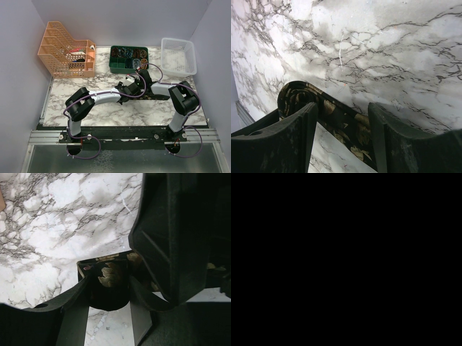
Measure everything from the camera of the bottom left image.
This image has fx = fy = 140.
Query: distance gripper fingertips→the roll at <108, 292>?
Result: 0.016m.
